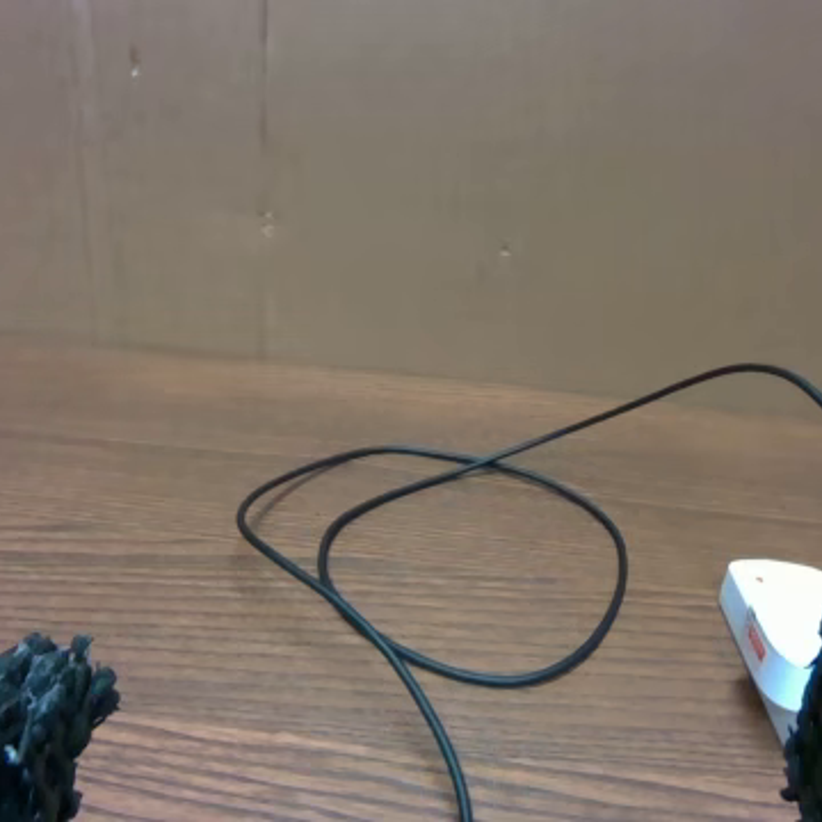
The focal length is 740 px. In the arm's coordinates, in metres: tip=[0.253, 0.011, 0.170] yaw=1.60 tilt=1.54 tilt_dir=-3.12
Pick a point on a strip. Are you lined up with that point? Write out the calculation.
Strip: pixel (788, 629)
Spot straight below the gripper: below the picture
Gap right in the picture ≈ 0.153 m
Gap up in the picture ≈ 0.164 m
Picture right, in the arm's axes = (cos(yaw), sin(yaw)) = (cos(1.60), sin(1.60)) = (-0.029, 1.000)
Picture up, in the arm's axes = (-sin(yaw), cos(yaw)) = (-1.000, -0.029)
Move = gap right × picture right + gap up × picture up = 0.153 × (-0.029, 1.000) + 0.164 × (-1.000, -0.029) = (-0.168, 0.148) m
Target = tip + move = (0.253, 0.011) + (-0.168, 0.148) = (0.085, 0.159) m
Length of the move = √((-0.168)² + 0.148²) = 0.224 m
Lined up (within 0.02 m)? 0.224 ≥ 0.02, so no
